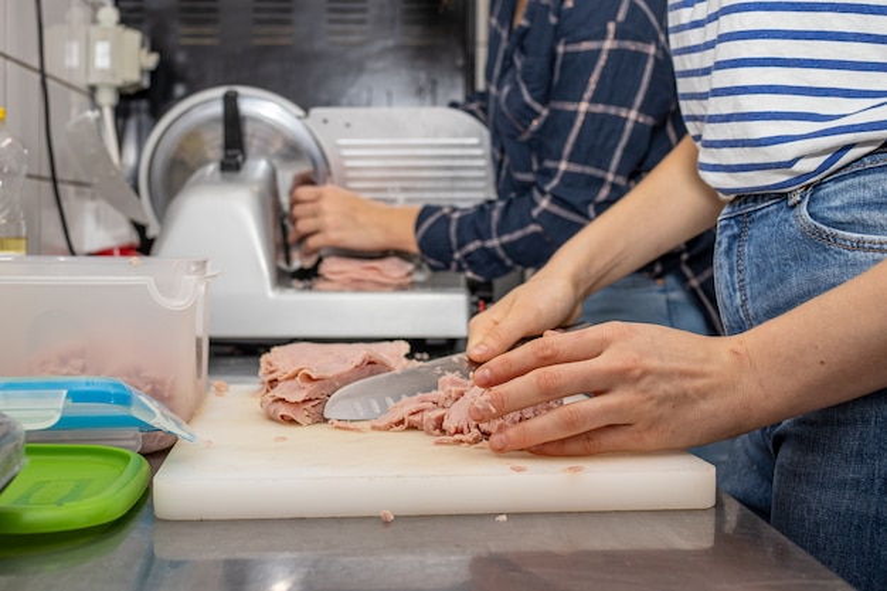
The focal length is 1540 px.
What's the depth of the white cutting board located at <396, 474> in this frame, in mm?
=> 1082 millimeters
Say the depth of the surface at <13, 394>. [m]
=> 1.026 meters
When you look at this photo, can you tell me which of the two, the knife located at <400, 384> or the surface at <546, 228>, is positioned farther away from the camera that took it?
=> The surface at <546, 228>
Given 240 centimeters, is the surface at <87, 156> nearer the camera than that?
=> Yes
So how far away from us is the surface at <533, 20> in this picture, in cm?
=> 181.4 centimeters
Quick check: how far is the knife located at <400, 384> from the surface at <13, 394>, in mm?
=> 374 millimeters
